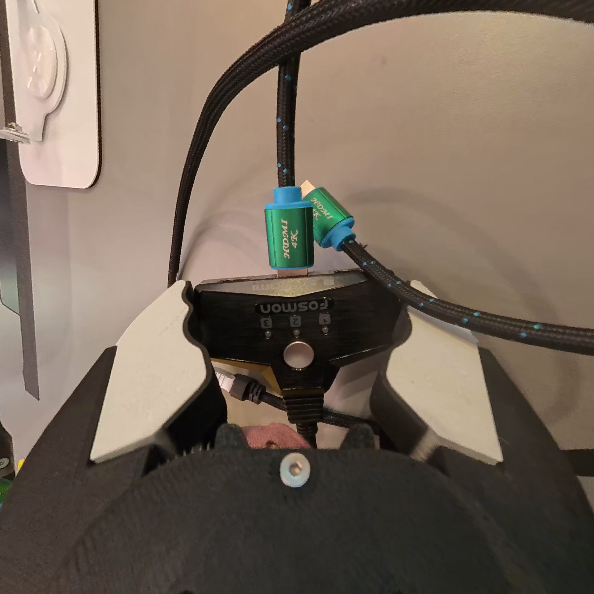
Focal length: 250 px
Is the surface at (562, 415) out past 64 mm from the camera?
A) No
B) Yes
B
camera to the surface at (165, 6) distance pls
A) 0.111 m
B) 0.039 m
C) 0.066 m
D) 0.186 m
D
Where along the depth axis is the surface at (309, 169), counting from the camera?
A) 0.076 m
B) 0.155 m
B
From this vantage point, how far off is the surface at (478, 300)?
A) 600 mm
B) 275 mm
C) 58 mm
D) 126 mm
D
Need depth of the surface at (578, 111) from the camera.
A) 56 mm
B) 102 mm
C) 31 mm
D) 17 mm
B
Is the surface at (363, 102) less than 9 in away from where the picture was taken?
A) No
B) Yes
B
